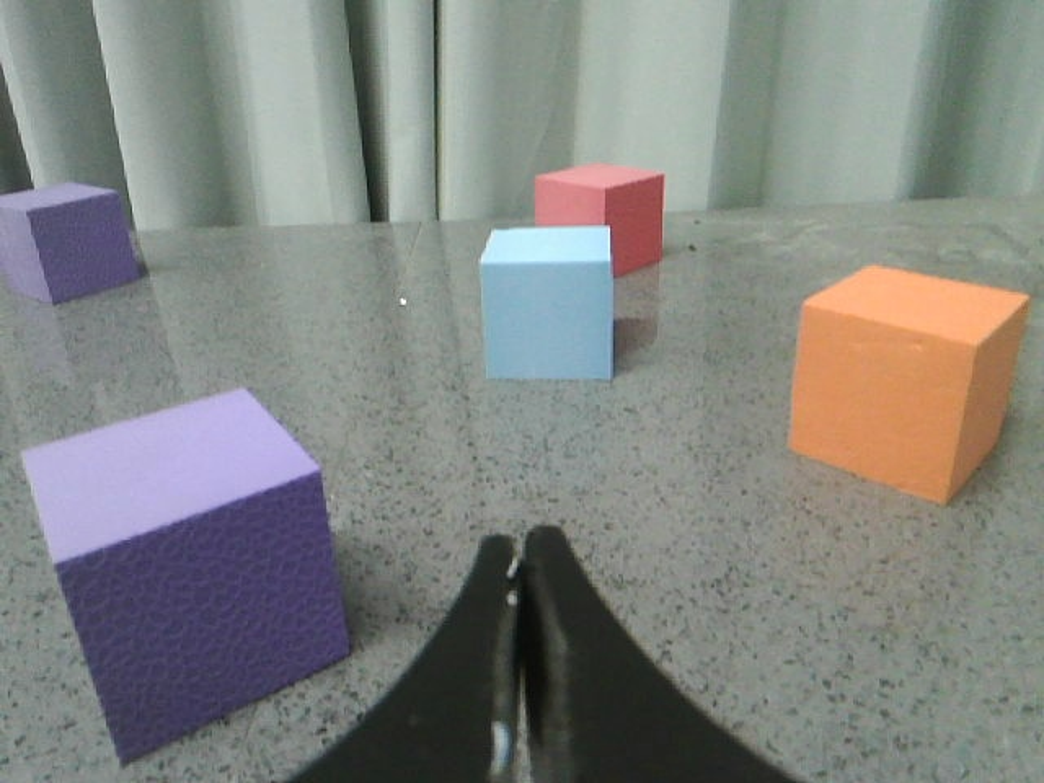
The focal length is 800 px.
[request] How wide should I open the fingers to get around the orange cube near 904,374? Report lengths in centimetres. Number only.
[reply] 8.0
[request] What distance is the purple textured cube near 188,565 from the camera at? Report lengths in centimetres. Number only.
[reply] 19.0
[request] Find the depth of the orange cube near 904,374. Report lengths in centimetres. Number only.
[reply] 27.6
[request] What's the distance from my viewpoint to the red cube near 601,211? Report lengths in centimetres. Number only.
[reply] 50.6
